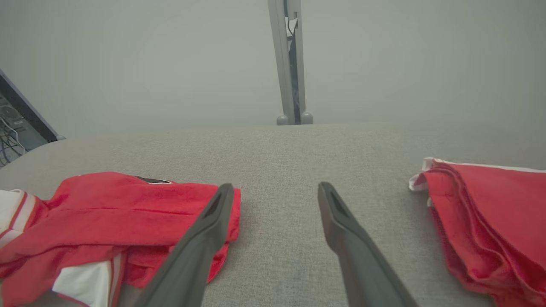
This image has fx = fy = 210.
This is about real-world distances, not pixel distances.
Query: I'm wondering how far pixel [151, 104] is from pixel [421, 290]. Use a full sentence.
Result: distance from pixel [421, 290] to pixel [151, 104] is roughly 83.0 centimeters
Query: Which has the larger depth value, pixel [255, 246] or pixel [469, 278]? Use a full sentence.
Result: Of pixel [255, 246] and pixel [469, 278], the one sitting further away is pixel [255, 246].
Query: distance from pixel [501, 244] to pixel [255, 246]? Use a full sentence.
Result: The actual distance between pixel [501, 244] and pixel [255, 246] is close to 17.9 centimeters.
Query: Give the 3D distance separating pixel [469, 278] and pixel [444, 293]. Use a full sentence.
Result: The distance of pixel [469, 278] from pixel [444, 293] is about 2.3 centimeters.
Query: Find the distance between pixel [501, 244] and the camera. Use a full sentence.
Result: The camera sees pixel [501, 244] at a depth of 12.0 centimeters.
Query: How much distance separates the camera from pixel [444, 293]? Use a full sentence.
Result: The camera sees pixel [444, 293] at a depth of 15.4 centimeters.
